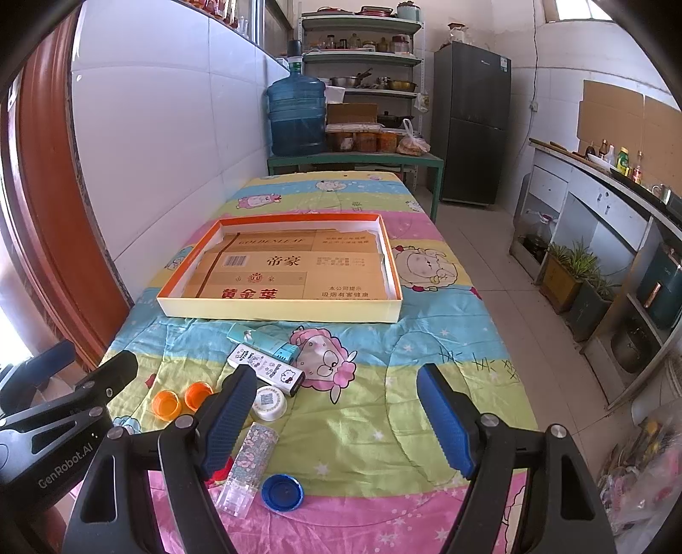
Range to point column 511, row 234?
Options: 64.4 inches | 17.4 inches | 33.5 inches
64.4 inches
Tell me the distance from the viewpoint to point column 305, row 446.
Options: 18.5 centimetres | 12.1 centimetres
18.5 centimetres
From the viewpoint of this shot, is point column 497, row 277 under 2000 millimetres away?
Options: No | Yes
Yes
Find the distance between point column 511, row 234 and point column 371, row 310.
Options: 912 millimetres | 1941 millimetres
1941 millimetres
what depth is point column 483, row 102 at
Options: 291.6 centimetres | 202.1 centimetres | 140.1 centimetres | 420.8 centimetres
140.1 centimetres
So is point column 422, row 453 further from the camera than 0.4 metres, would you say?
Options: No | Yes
No
